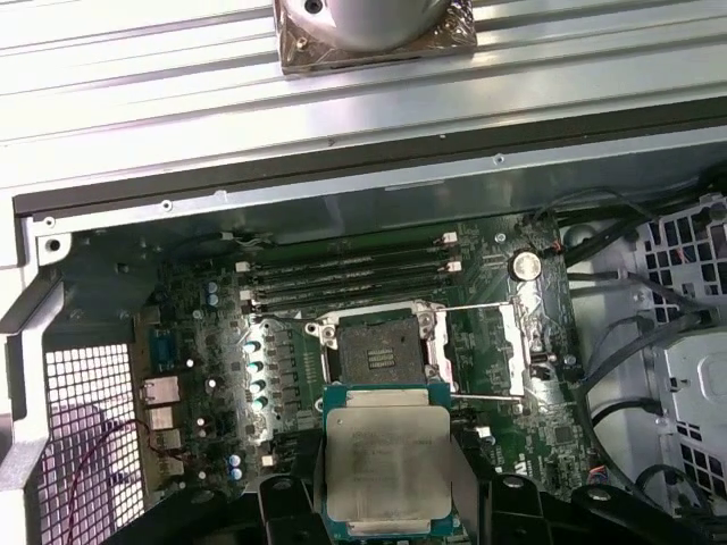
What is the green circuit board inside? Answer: a metal computer case
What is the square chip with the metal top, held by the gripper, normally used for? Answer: processing data in a computer
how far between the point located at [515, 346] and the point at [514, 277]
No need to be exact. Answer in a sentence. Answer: The segment joining the point located at [515, 346] and the point at [514, 277] has a length of 5 cm.
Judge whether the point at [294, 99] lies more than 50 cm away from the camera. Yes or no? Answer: No
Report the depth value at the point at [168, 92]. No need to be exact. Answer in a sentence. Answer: The point at [168, 92] lies at roughly 37 cm from the camera.
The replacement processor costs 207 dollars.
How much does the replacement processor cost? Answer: 207 dollars
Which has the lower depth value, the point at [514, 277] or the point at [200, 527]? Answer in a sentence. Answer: The point at [514, 277] and the point at [200, 527] differ in depth, and the closer of them is the point at [200, 527].
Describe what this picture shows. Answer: A black gripper holds a computer processor near an empty socket on a green motherboard inside an open metal case.
